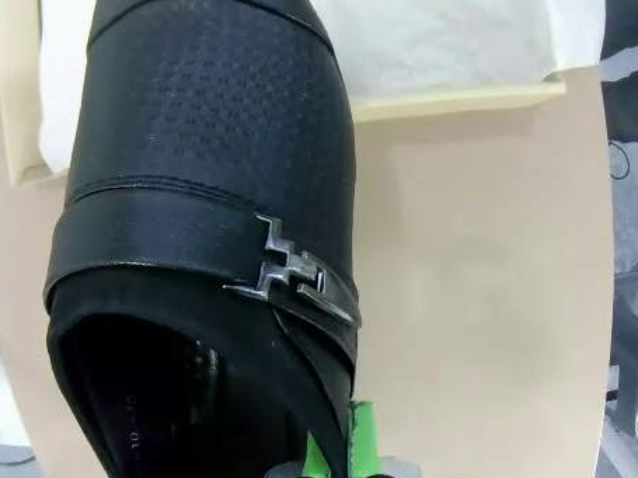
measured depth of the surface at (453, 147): 36 cm
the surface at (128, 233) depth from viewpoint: 10 cm
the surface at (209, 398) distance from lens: 15 cm
